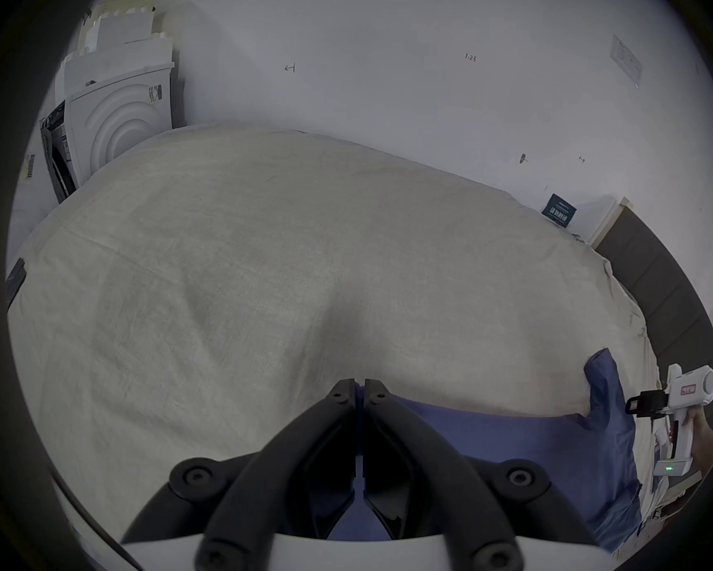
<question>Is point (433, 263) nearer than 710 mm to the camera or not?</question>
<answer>yes</answer>
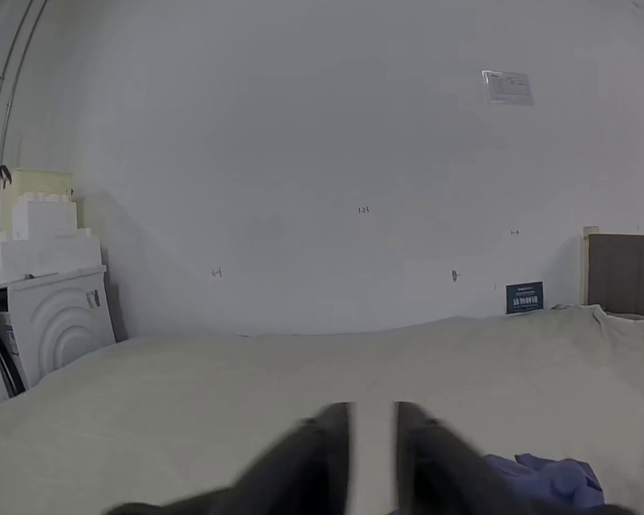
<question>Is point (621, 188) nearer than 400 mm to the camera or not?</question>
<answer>no</answer>
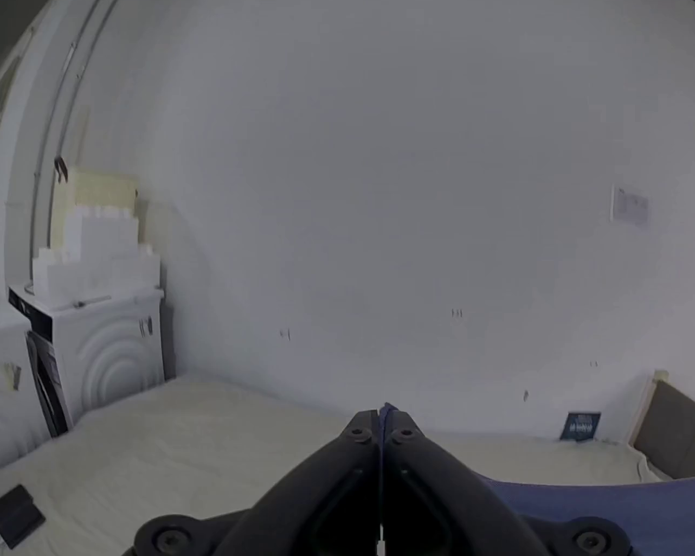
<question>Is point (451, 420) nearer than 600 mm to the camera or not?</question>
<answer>no</answer>
